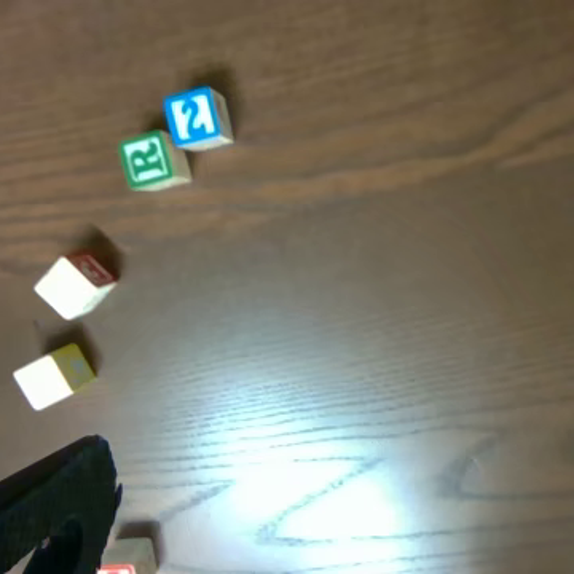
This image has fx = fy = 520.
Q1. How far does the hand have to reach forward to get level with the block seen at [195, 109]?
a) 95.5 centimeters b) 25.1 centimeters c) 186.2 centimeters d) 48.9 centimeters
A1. b

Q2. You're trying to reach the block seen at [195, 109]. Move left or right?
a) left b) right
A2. a

